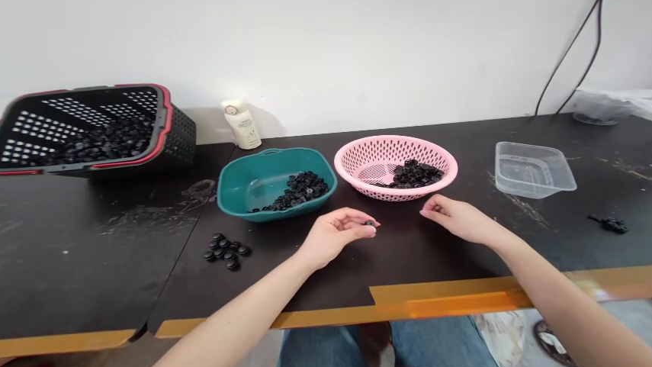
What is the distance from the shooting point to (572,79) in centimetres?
63.9

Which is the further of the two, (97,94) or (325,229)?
(97,94)

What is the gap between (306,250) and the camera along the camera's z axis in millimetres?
353

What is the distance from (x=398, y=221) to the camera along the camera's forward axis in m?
0.478

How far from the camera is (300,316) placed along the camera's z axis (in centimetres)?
35.4

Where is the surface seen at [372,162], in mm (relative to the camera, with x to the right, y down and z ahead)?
(114, -72, 591)

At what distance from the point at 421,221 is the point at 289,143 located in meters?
0.489

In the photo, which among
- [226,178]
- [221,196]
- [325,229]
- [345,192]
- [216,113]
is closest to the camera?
[325,229]

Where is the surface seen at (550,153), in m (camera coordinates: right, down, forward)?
(0.482, -0.086, 0.514)

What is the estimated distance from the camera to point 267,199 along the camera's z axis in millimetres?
518

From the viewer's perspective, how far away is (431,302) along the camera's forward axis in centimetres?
34.7

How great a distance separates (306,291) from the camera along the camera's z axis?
0.380 metres

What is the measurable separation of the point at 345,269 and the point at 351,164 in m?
0.284

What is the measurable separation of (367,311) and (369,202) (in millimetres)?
258

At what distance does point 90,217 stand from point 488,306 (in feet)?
2.458

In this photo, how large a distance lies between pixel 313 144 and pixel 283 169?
0.280 meters

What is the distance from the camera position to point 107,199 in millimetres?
580

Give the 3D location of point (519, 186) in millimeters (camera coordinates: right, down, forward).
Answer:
(386, 6, 491)

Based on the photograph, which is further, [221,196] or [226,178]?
[226,178]

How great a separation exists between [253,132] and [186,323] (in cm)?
53.5

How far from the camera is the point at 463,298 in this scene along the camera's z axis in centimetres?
35.1

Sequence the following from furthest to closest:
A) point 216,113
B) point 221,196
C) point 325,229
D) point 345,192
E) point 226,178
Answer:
point 216,113, point 345,192, point 226,178, point 221,196, point 325,229

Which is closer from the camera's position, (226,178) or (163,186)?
(226,178)
